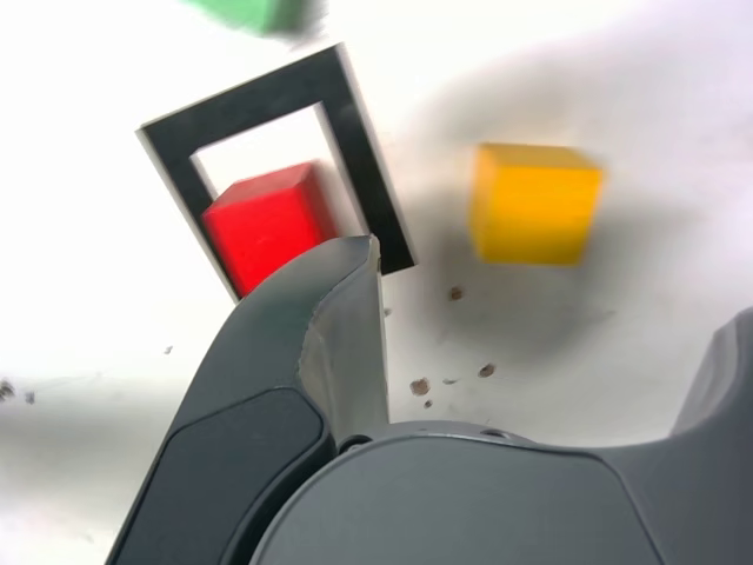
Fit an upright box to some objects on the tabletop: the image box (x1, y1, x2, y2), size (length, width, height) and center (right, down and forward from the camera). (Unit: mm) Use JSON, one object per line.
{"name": "yellow cube", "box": [469, 144, 602, 265], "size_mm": [41, 41, 42], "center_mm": [62, -35, 194]}
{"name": "red cube", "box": [202, 162, 336, 297], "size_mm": [44, 39, 40], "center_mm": [-43, -27, 201]}

